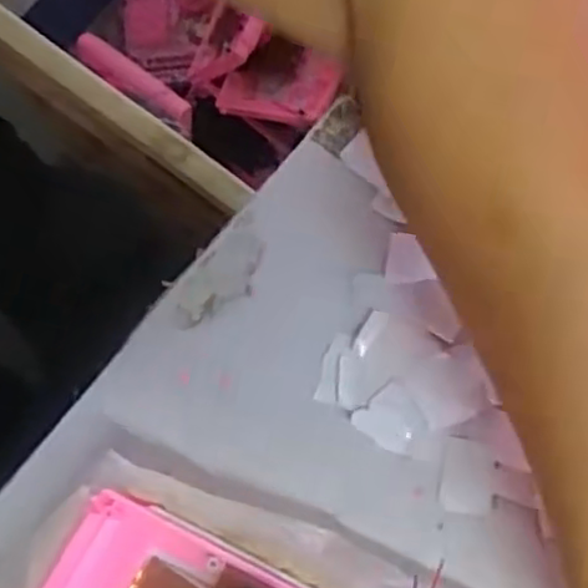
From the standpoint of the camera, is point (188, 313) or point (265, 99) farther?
point (265, 99)

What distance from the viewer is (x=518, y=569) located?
284 mm

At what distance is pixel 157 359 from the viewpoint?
330 millimetres

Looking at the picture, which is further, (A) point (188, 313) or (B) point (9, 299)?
(B) point (9, 299)

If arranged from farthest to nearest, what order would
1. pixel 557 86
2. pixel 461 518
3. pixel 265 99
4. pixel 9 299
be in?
pixel 265 99
pixel 9 299
pixel 461 518
pixel 557 86

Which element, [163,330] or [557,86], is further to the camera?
[163,330]

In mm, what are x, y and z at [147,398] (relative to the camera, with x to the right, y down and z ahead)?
(-57, 43, 325)

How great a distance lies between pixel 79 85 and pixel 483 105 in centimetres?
53.6

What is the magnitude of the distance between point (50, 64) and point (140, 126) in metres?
0.087

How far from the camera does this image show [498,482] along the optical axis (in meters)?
0.293

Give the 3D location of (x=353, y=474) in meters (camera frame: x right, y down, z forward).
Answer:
(0.024, 0.073, 0.305)

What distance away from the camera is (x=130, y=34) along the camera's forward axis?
1.011 metres

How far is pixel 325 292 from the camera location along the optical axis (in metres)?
0.327

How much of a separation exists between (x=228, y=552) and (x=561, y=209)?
0.525ft

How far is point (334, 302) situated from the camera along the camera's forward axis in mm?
325

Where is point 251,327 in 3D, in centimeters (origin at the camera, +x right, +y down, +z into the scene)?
(-1.6, 1.5, 32.9)

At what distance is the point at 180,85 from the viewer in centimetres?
95.6

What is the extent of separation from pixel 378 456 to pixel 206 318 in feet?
0.301

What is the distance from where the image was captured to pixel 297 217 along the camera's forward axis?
0.341 meters

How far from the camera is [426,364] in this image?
0.309 m

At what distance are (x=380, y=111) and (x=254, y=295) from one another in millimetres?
131

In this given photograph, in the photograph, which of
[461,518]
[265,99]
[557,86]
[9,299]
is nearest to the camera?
[557,86]

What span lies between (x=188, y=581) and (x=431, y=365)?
122mm
